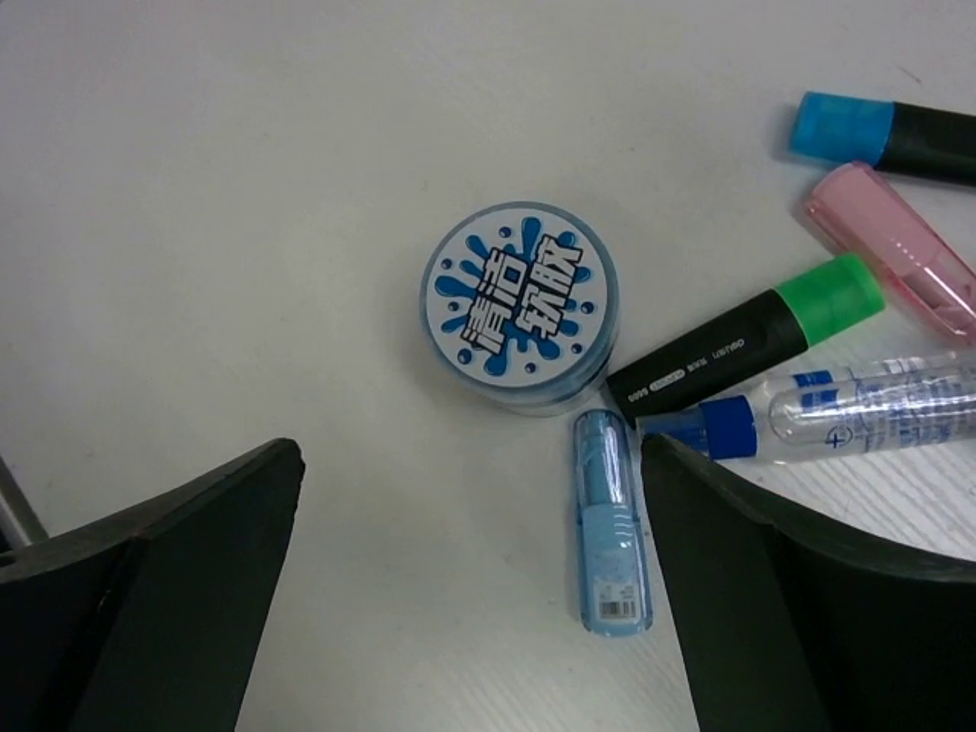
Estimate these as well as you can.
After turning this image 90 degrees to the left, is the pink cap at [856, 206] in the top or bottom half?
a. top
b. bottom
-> a
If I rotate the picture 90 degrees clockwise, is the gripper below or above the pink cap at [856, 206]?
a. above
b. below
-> a
